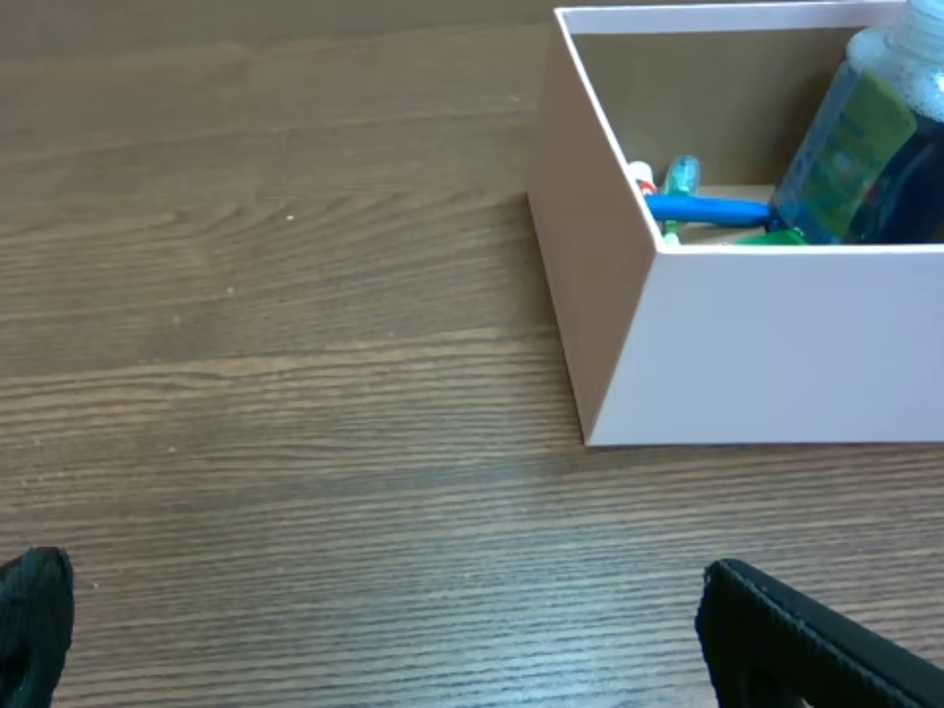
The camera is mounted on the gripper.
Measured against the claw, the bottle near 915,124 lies right.
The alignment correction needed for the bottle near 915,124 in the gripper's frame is 21.1 cm right and 4.4 cm up.
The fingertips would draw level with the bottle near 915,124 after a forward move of 20.0 cm.
